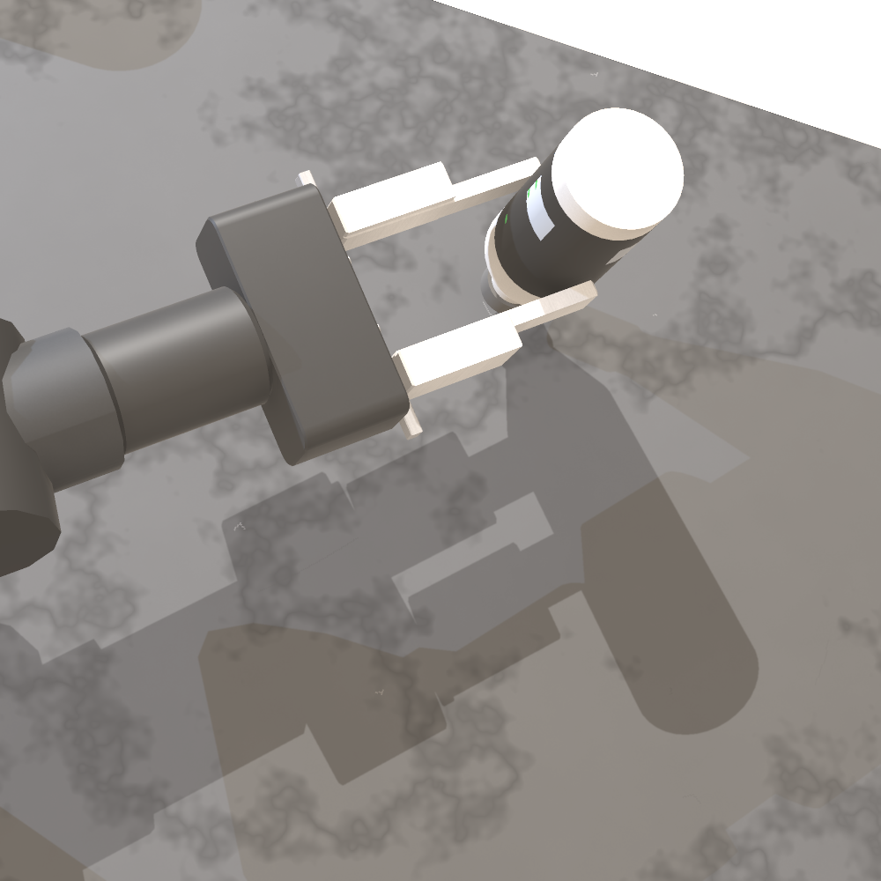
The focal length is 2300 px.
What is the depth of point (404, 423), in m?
1.042
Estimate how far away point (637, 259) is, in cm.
120.4
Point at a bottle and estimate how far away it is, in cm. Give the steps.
Pixel: (581, 208)
Opposite edges: (533, 174), (618, 259)
Apparent size = sqrt((618 - 533)^2 + (259 - 174)^2) = 120 px
True size: about 5.4 cm
Distance = focal length * true size / apparent size = 2300 * 5.4 / 120 = 103.5 cm
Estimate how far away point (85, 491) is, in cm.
112.1
